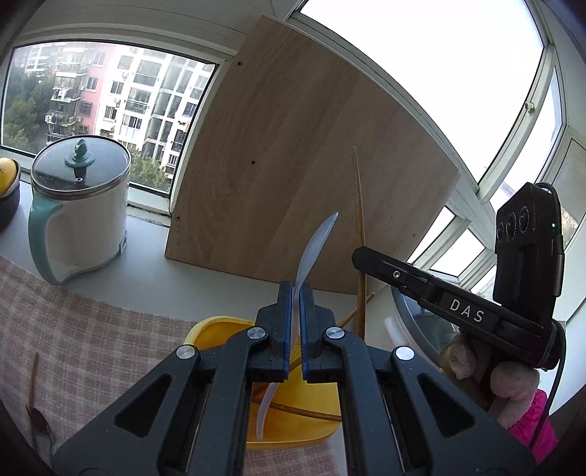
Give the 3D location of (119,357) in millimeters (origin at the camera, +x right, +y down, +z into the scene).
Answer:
(-219, 159, 186)

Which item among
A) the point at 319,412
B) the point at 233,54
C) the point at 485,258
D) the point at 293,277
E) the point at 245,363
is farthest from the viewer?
the point at 485,258

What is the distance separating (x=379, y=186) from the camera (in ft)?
1.30

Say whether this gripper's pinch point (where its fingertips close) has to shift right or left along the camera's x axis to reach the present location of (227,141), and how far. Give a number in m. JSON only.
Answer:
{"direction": "left", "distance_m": 0.091}

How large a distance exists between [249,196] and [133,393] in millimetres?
315

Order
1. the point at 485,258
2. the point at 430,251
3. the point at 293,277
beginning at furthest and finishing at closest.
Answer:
1. the point at 485,258
2. the point at 430,251
3. the point at 293,277

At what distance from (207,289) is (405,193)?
0.42 m

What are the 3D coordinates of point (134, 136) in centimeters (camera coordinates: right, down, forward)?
(-31.4, -18.8, 33.3)

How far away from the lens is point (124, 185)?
240 mm

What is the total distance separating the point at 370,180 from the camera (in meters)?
0.38

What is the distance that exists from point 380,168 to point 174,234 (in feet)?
1.22

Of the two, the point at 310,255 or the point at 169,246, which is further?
the point at 169,246

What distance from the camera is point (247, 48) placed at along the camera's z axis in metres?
0.22

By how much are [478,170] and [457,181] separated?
34.3cm

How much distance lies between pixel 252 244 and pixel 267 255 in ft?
0.13

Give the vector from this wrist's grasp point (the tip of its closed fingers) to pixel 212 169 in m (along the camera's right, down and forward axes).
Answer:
(-0.116, -0.123, 0.168)

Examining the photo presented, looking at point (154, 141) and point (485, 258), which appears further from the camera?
point (485, 258)

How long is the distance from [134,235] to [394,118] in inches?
20.01

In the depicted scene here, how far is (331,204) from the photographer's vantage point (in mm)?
387

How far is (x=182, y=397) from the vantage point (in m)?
0.05

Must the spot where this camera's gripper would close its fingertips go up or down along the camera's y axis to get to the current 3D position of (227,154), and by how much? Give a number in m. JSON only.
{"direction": "up", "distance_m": 0.142}

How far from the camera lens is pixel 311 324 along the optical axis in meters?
0.08

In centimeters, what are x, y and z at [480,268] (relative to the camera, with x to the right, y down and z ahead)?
(124.3, 24.9, 110.4)

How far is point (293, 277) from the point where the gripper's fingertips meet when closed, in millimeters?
331

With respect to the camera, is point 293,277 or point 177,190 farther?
point 293,277

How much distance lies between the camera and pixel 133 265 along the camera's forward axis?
299 mm

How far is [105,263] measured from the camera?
0.26 metres
